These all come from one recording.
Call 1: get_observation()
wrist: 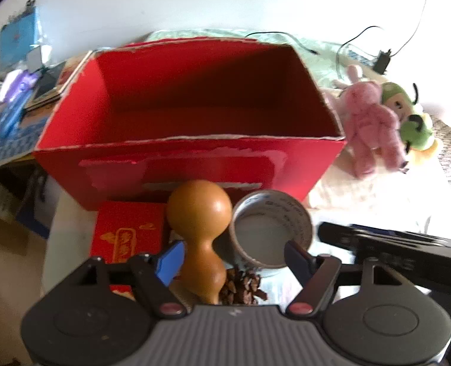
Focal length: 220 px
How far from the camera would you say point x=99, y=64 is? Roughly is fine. Approx. 0.25 metres.
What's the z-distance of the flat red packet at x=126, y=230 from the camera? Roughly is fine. Approx. 0.20 metres.
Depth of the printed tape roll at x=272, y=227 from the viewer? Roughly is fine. Approx. 0.24 metres.
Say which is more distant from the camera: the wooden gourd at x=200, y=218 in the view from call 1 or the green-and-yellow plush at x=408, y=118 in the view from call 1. The green-and-yellow plush.
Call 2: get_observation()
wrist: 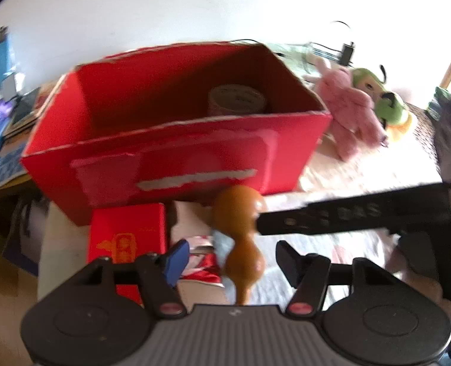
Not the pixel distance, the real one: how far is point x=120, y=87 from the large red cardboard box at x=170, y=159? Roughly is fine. Approx. 0.20 metres.
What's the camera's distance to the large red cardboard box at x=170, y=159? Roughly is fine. Approx. 0.18 metres.
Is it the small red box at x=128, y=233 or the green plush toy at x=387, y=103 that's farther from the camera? The green plush toy.
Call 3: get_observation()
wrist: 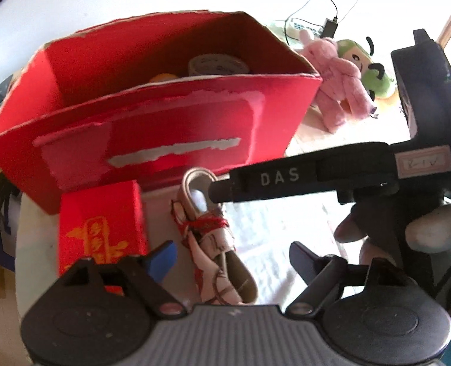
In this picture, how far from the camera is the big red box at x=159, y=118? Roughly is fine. Approx. 0.15 metres.
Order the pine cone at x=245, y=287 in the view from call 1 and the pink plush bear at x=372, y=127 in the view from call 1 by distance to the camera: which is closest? The pine cone.
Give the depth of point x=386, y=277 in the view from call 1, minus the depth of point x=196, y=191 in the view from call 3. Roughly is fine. -0.13 metres.
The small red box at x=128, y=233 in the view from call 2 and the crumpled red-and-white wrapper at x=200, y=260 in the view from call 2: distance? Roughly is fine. Approx. 0.07 metres.
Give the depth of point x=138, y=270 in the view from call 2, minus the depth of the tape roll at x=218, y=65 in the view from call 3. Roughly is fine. -0.22 metres.
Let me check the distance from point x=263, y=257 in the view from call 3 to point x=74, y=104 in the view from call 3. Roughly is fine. Approx. 0.35 metres.
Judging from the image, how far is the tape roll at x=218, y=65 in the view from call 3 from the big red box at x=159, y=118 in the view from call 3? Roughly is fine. Approx. 0.21 metres.
